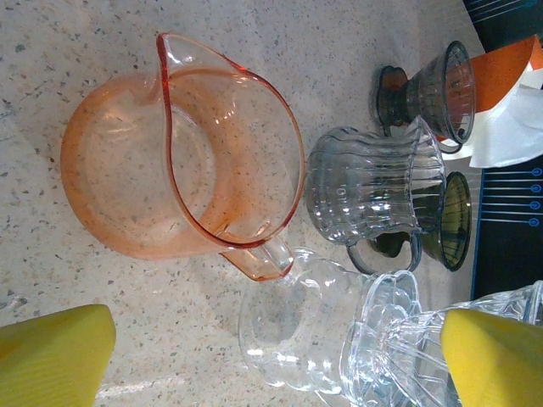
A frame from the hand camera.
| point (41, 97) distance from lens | 15.9cm. |
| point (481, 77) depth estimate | 44.1cm. |
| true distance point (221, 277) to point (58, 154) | 12.7cm. |
